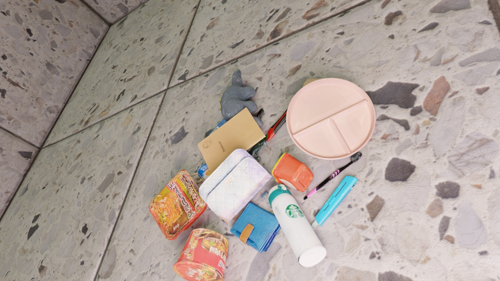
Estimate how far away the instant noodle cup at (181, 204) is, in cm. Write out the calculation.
Opposite edges: (198, 186), (158, 226)
Actual size across the view ~ 18.2 cm
Size in pixels = sqrt((198 - 158)**2 + (226 - 186)**2) = 57 px
Focal length ~ 360 px
Distance from the camera = focal length * actual size / size in pixels = 360 * 18.2 / 57 = 114.9 cm
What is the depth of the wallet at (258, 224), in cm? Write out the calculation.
Opposite edges: (238, 216), (274, 238)
Actual size across the view ~ 11.2 cm
Size in pixels = sqrt((274 - 238)**2 + (238 - 216)**2) = 42 px
Distance from the camera = focal length * actual size / size in pixels = 360 * 11.2 / 42 = 96.0 cm
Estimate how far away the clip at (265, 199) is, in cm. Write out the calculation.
Opposite edges: (267, 191), (270, 208)
Actual size across the view ~ 4.8 cm
Size in pixels = sqrt((270 - 267)**2 + (208 - 191)**2) = 17 px
Distance from the camera = focal length * actual size / size in pixels = 360 * 4.8 / 17 = 101.6 cm
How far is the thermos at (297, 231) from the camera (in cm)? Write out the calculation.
Opposite edges: (271, 188), (317, 264)
Actual size across the view ~ 21.6 cm
Size in pixels = sqrt((317 - 271)**2 + (264 - 188)**2) = 89 px
Distance from the camera = focal length * actual size / size in pixels = 360 * 21.6 / 89 = 87.4 cm
